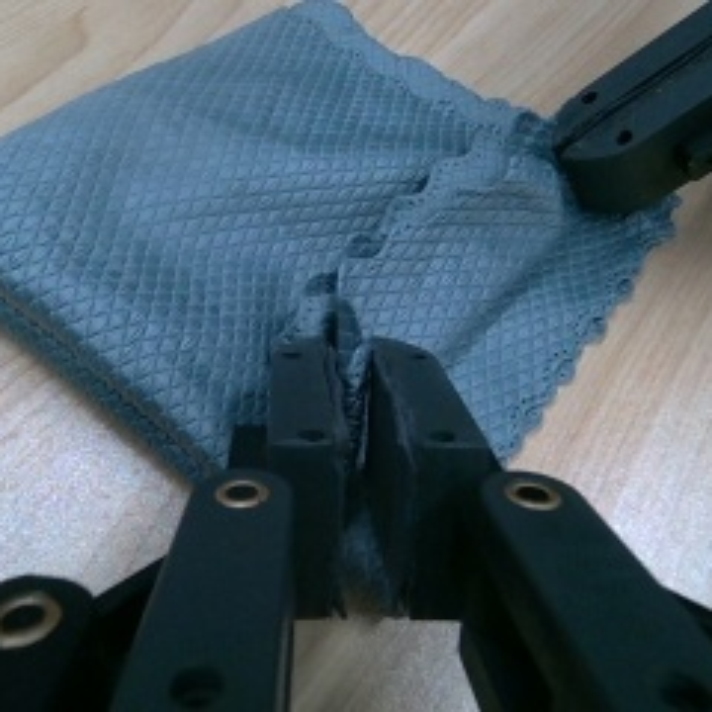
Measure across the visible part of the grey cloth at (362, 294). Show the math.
True size ≈ 10.2 cm
Edge pixels: (78, 98), (537, 415)
Size in the image = √((537 - 78)² + (415 - 98)²) = 558 px
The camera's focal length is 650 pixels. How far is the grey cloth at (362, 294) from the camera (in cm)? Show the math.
Depth = focal length · true size / size in the image = 650 · 10.2 / 558 = 11.9 cm
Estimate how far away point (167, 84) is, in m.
0.135
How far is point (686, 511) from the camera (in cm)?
11.5
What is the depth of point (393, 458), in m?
0.079
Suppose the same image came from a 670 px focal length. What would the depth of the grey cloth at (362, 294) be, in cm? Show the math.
Depth = focal length · true size / size in the image = 670 · 10.2 / 558 = 12.2 cm
